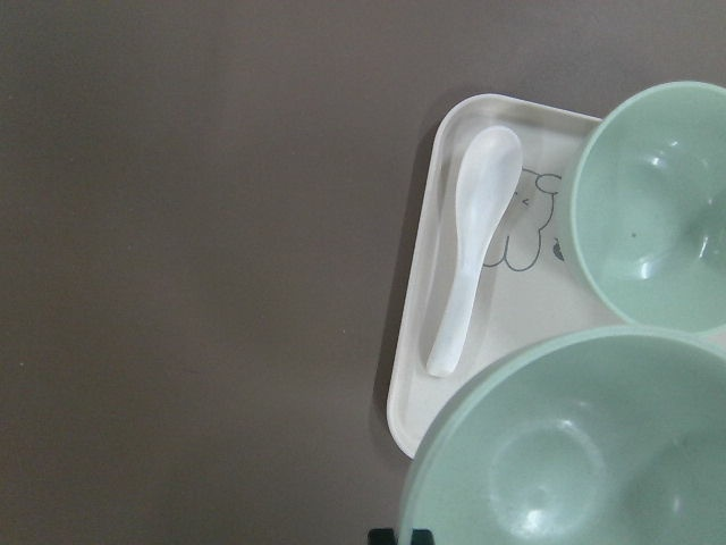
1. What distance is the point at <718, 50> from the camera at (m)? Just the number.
0.341
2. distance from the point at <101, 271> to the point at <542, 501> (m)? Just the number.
0.248
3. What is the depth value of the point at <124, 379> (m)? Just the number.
0.296
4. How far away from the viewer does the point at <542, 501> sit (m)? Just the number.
0.197
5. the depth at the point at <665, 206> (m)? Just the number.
0.327
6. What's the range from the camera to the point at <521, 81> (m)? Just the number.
0.323
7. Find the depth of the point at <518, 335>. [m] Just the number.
0.327
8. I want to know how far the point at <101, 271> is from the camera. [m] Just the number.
0.293
